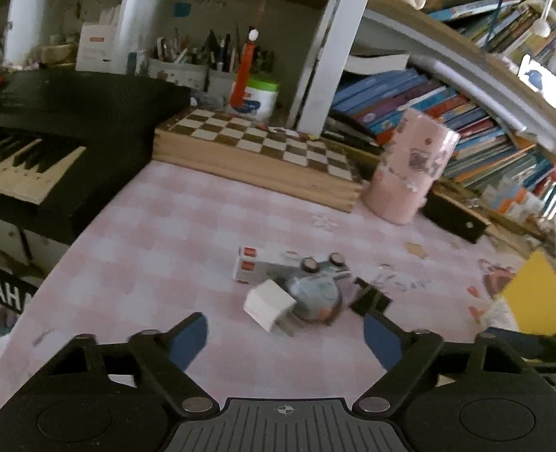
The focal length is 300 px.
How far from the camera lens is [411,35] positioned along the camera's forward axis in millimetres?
493

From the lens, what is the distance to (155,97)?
0.435 metres

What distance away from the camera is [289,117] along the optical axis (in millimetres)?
555

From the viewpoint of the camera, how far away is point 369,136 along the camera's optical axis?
0.560 m

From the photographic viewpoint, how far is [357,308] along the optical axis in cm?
26.7

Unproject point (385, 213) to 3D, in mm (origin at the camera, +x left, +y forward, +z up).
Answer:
(-160, 430, 20)

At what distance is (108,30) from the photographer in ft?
1.574

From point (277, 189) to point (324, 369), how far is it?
250 mm

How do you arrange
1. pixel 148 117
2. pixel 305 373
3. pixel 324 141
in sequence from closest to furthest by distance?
pixel 305 373, pixel 148 117, pixel 324 141

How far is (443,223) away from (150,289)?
0.472 m

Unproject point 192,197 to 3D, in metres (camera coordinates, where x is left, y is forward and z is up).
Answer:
(0.101, 0.345, 0.034)

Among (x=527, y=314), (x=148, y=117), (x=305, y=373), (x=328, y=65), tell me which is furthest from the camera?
(x=328, y=65)

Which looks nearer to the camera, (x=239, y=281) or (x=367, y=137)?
(x=239, y=281)

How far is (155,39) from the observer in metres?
0.592

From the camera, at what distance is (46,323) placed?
0.168 meters

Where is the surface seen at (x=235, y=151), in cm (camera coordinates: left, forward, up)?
(5.5, 37.9, 9.6)

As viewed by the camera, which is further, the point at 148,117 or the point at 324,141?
the point at 324,141

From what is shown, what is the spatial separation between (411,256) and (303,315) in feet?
0.707

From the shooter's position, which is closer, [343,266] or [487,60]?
[343,266]

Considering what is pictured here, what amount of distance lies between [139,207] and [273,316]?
0.192 m

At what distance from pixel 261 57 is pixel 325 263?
1.876 feet

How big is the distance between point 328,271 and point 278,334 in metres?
0.066

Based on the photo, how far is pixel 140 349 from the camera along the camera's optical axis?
0.268 feet
